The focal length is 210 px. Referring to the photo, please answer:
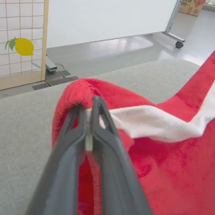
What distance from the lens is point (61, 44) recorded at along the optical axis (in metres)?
1.09

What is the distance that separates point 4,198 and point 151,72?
0.43m

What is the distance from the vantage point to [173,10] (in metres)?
1.51

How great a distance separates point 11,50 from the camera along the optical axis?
74.9cm

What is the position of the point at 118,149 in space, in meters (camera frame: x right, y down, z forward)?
(0.004, 0.015, 0.077)

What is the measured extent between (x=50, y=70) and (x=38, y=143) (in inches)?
28.59

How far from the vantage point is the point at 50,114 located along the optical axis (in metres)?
0.34

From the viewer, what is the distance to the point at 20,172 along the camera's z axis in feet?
0.81

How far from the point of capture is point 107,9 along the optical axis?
1.13m

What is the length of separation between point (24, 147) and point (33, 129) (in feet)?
0.12

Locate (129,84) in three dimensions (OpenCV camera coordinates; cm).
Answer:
(4.8, -5.2, 45.9)

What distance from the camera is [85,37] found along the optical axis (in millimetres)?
1167

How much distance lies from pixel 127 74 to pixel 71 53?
84.4cm

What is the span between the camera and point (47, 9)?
28.96 inches

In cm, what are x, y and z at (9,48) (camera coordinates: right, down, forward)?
(-38.3, -23.1, 73.8)

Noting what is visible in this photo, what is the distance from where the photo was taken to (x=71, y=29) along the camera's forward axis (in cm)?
106.1

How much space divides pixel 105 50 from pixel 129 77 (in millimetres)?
919

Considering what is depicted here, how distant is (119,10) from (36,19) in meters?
0.63
